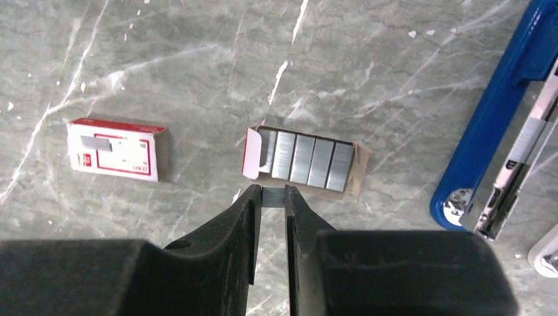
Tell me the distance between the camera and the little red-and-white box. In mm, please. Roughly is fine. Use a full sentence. The z-distance from the camera to the little red-and-white box is 205 millimetres.
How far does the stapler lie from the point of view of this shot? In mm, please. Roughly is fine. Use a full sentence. In camera coordinates, the stapler has a depth of 176 millimetres.
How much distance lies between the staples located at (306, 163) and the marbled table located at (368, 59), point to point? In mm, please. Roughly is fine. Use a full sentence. In the real scene, the staples and the marbled table are separated by 80 millimetres, point to point.
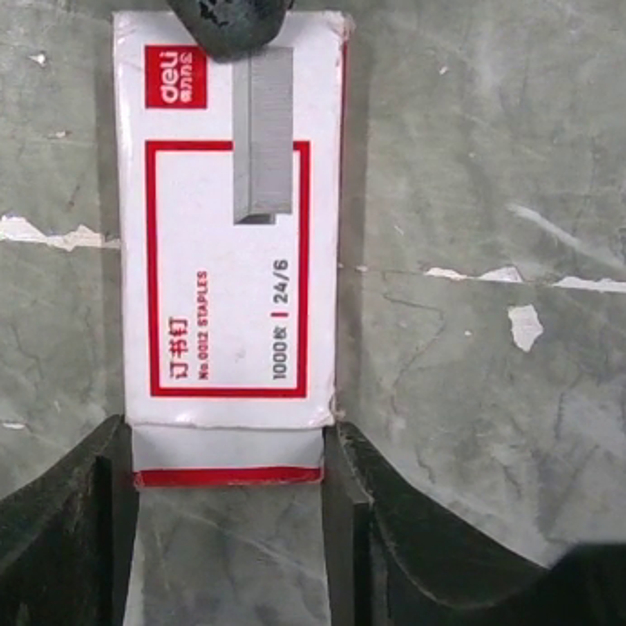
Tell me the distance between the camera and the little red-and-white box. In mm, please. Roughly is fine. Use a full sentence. The z-distance from the camera to the little red-and-white box is 131 millimetres.
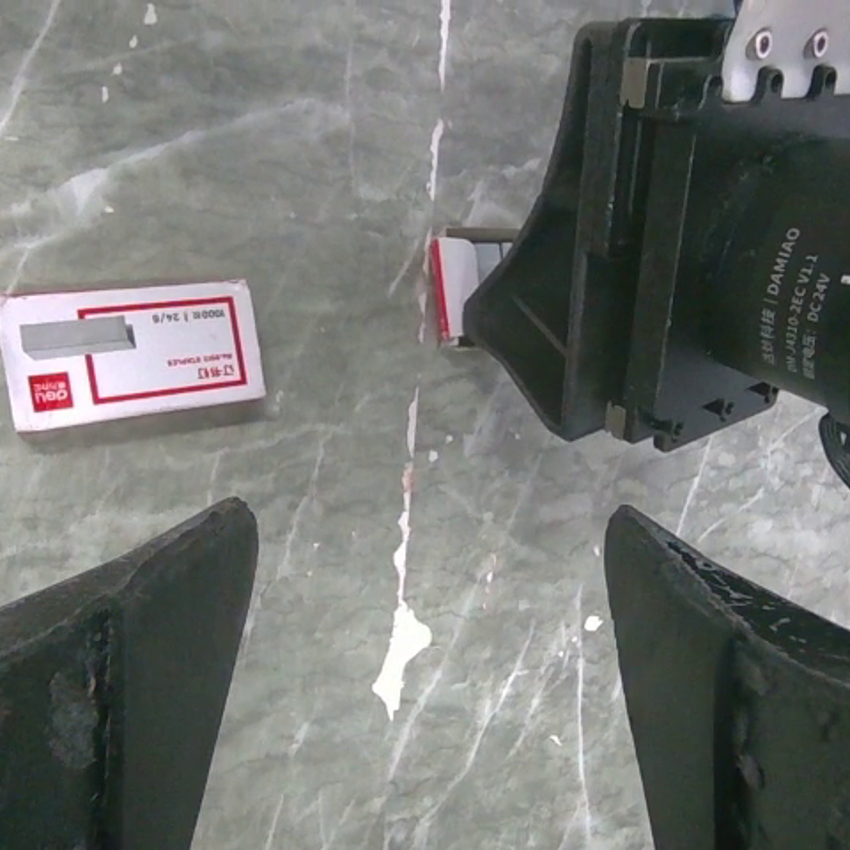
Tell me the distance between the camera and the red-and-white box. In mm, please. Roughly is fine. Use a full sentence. The z-distance from the camera to the red-and-white box is 216 millimetres.
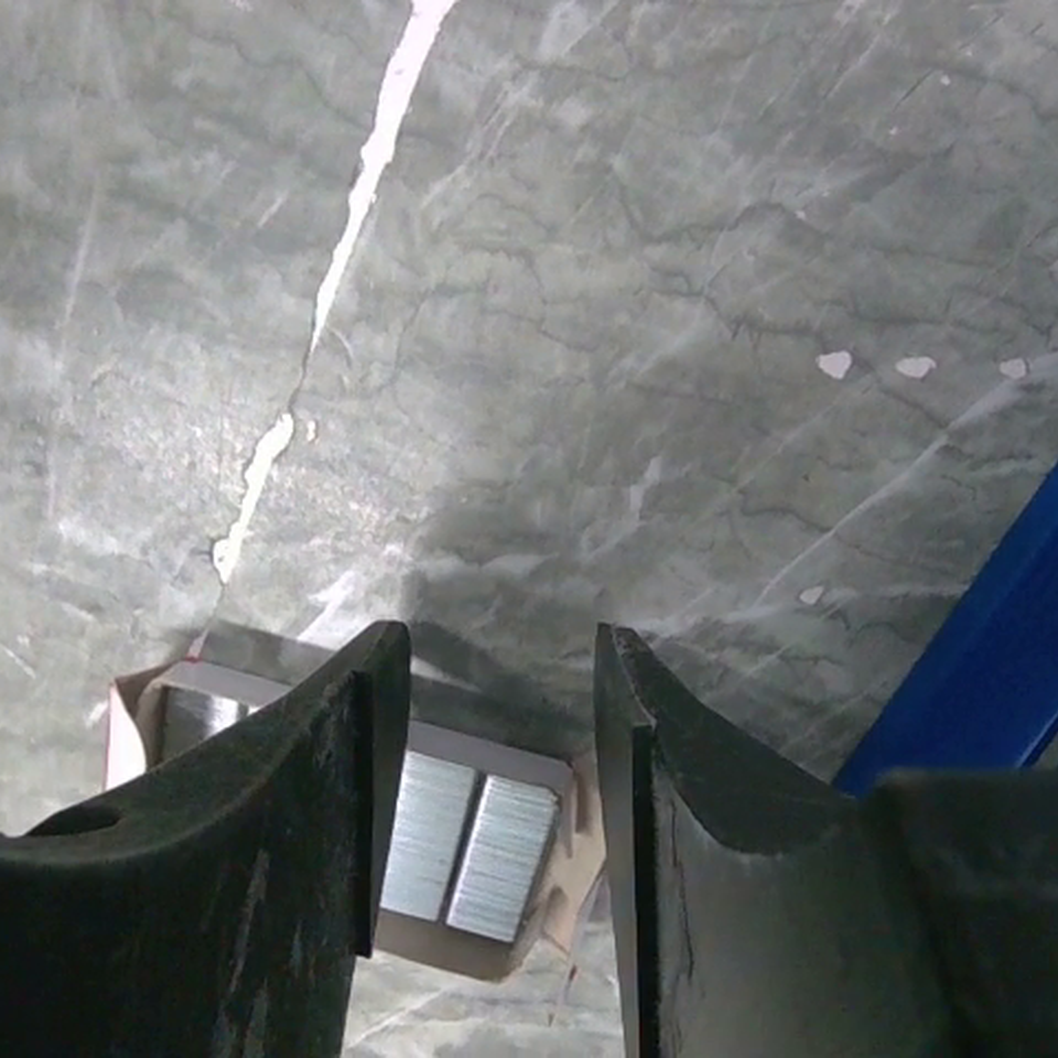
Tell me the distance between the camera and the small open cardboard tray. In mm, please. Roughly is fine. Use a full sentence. The z-distance from the camera to the small open cardboard tray is 154 millimetres.
